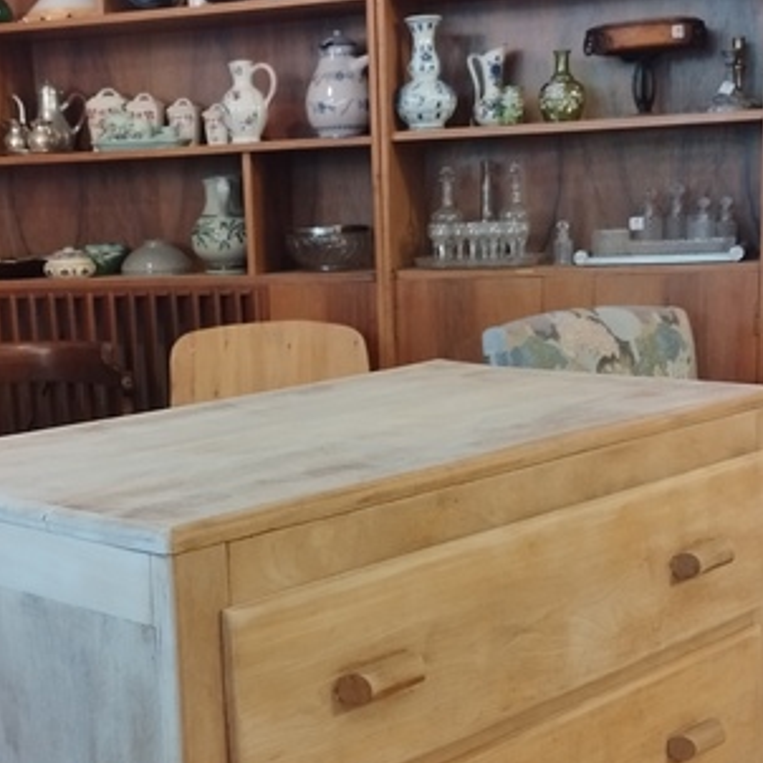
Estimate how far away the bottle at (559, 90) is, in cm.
342.1
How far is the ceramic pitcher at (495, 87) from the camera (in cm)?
334.1
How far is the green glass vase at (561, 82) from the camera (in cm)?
342.1
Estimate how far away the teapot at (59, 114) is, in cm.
387.0
